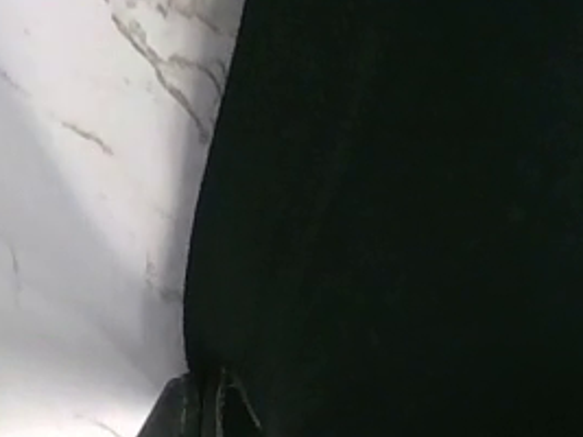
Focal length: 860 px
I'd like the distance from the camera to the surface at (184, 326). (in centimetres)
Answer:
14.3 cm.
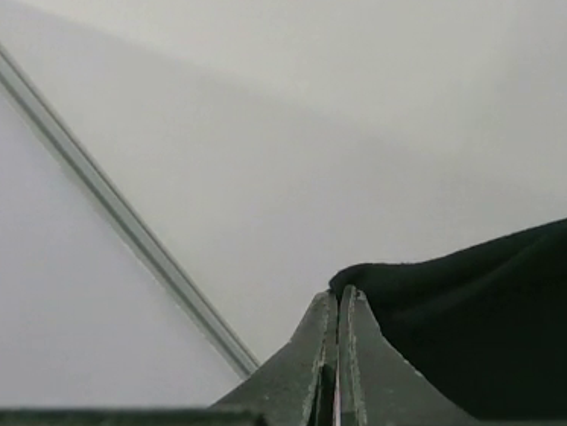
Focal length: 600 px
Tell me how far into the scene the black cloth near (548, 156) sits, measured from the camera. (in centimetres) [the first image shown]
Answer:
13.5 cm.
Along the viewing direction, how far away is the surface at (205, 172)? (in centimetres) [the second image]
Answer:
85.0 cm.
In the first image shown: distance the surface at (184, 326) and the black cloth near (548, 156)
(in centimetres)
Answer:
6.4 cm.
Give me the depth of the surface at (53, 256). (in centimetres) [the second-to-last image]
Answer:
13.2 cm.
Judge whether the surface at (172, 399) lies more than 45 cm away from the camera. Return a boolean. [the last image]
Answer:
True
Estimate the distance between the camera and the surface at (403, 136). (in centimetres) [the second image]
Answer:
82.7 cm.
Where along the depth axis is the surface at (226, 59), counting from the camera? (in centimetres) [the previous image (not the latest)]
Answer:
12.3 cm.
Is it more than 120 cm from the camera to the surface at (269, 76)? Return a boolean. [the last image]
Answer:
False
